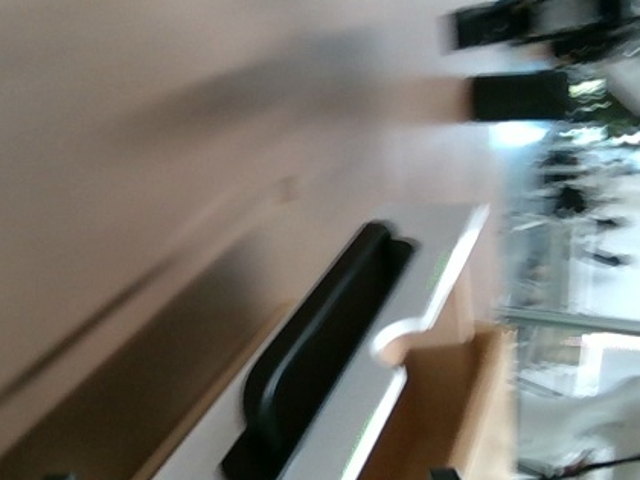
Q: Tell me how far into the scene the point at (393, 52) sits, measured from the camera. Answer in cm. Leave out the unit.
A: 80.4
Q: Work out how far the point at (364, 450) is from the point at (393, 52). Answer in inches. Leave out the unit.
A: 26.0
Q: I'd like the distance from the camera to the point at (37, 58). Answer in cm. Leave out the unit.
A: 31.2
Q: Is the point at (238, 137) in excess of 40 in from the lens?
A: no
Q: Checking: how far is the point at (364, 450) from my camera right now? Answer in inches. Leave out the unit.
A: 9.6
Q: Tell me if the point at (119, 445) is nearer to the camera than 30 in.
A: yes
